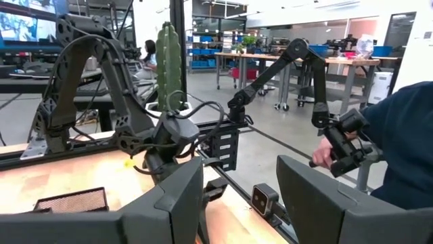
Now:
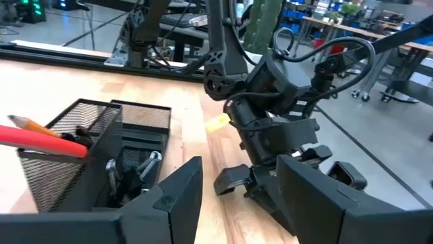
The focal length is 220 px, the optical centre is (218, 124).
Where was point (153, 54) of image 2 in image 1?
[75, 134]
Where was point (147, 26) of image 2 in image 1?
[61, 111]
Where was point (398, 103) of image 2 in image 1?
[309, 105]
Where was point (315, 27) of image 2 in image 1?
[228, 58]
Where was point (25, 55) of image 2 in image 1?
out of view
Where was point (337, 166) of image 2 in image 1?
[256, 189]
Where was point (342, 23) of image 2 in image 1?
[247, 52]
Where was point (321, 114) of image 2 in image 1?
[255, 132]
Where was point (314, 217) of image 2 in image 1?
on the gripper
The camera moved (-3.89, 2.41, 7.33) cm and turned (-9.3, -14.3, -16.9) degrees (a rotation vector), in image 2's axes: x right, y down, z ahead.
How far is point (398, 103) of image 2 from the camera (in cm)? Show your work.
Same point in image 1: (309, 105)
Lens distortion: small
With the camera's turn undone = (309, 105) rotated by (9.3, 14.3, 16.9) degrees = (392, 104)
Parallax in x = 392 - 398 = -6 px, too small to triangulate
Estimated depth: about 384.9 cm
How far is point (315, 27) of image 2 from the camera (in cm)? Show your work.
Same point in image 1: (228, 58)
Lens distortion: small
With the camera's turn undone = (228, 58) rotated by (9.3, 14.3, 16.9) degrees = (314, 27)
Parallax in x = 314 - 315 = -1 px, too small to triangulate
Estimated depth: about 508.0 cm
